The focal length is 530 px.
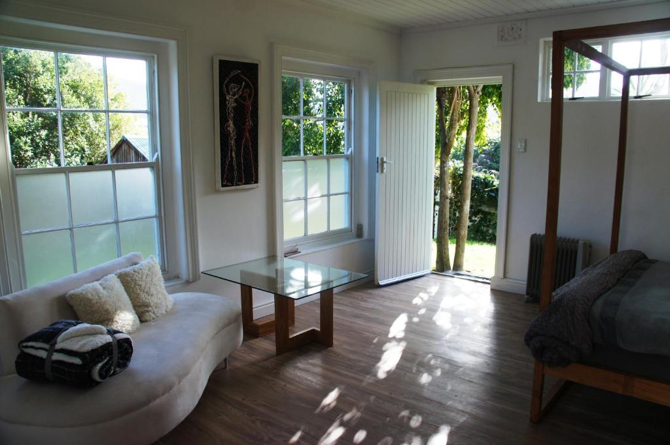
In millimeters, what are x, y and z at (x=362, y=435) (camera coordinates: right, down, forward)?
(142, 1088, 2725)

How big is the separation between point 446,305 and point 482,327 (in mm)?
570

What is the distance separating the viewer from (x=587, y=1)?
4.40 meters

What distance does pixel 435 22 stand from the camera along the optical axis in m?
5.33

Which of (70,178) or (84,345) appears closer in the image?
(84,345)

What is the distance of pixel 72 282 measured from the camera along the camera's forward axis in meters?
2.79

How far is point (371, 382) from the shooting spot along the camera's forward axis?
3.29m

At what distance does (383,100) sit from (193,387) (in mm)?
3401

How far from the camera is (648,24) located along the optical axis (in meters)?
2.53

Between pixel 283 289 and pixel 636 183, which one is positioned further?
pixel 636 183

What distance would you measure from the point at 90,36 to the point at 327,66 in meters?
2.25

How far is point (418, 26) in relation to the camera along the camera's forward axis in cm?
552

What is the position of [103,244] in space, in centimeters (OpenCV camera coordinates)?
(-154, 14, 355)

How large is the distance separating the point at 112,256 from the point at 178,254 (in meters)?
0.49

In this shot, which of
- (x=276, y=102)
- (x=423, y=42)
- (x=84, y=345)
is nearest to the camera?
(x=84, y=345)

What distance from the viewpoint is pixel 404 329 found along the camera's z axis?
420 centimetres

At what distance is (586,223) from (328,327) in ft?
8.40

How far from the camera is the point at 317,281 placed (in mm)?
3592

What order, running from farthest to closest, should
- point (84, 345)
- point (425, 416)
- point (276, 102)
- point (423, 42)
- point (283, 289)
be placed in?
point (423, 42), point (276, 102), point (283, 289), point (425, 416), point (84, 345)

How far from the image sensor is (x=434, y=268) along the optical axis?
7227 mm

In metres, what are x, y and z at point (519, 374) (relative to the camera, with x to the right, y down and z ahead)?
(1.18, 0.97, 3.40)

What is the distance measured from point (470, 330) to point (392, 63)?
297 centimetres
